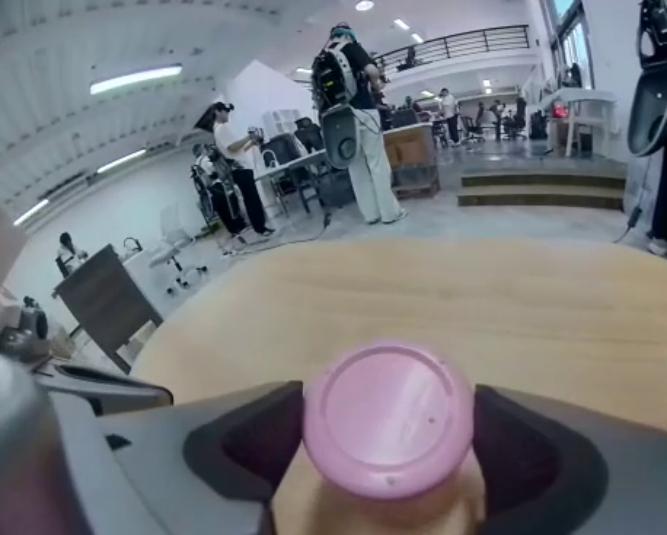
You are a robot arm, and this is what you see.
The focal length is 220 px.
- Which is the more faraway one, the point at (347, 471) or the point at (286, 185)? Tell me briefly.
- The point at (286, 185), I'd say.
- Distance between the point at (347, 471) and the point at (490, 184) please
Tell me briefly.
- About 2322 millimetres apart.
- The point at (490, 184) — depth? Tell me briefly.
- Looks like 1668 millimetres.
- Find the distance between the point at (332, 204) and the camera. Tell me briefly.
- Maybe 3248 millimetres.
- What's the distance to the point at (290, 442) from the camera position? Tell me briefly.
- Depth: 75 millimetres.
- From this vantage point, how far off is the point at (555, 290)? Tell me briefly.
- I'd say 164 millimetres.
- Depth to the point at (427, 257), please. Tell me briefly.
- Close to 317 millimetres.
